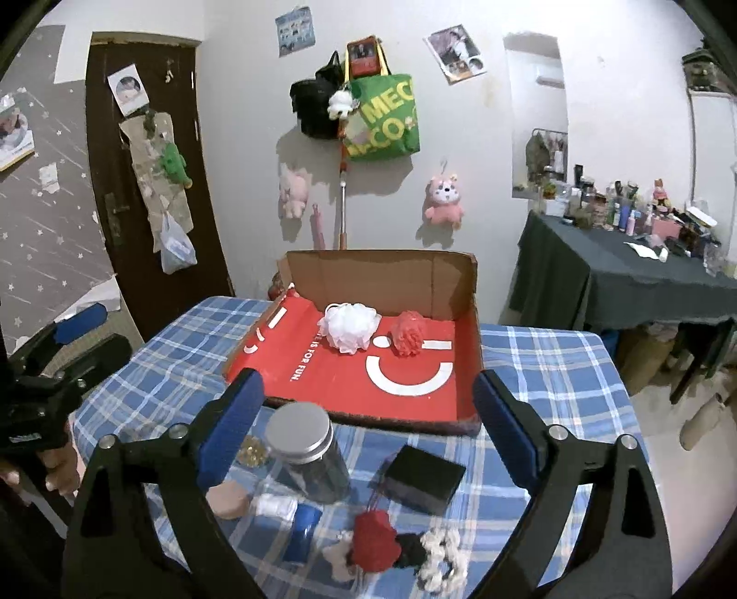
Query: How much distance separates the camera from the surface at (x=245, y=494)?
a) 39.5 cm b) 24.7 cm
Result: b)
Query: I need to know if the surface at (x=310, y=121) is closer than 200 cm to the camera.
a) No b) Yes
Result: b)
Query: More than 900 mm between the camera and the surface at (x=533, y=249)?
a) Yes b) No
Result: a)
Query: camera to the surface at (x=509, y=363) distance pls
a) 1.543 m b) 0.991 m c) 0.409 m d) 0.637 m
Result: c)
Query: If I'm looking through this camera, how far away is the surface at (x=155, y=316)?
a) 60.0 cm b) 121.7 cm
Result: b)
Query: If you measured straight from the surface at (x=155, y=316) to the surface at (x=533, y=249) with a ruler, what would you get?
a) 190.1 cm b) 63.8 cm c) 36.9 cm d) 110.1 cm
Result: a)
